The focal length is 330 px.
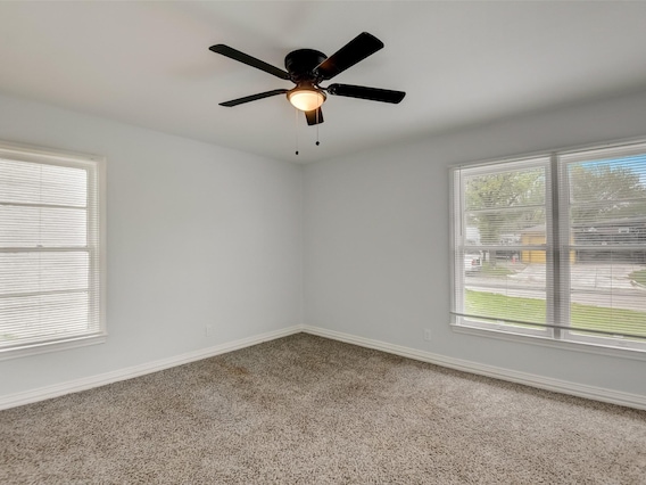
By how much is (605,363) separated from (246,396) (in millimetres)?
3028

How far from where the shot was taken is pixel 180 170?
3661 millimetres

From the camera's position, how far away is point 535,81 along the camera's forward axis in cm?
249

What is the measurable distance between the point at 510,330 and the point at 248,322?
3009mm

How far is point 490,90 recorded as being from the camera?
2.63 metres

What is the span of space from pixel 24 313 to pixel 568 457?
13.4ft

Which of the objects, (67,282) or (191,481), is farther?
(67,282)

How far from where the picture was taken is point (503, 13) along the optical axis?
1767 millimetres

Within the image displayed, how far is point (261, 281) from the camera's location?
450 cm

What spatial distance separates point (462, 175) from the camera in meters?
3.57

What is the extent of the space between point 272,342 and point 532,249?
322 centimetres

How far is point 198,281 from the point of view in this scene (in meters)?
3.82

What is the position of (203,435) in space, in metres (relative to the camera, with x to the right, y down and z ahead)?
(-0.83, 1.33, 2.27)

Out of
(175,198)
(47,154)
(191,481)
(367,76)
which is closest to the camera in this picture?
(191,481)

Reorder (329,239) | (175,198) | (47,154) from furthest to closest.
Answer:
(329,239), (175,198), (47,154)

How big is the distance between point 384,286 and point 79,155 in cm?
346

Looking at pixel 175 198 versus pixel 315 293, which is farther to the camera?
pixel 315 293

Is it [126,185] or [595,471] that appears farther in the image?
[126,185]

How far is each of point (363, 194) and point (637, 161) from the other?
258cm

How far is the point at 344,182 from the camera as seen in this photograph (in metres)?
4.52

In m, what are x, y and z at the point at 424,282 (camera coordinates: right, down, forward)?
(1.16, 0.46, 3.78)

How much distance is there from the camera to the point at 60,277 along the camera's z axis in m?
2.88

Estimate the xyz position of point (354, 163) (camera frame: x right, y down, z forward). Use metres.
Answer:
(0.41, -1.05, 4.41)
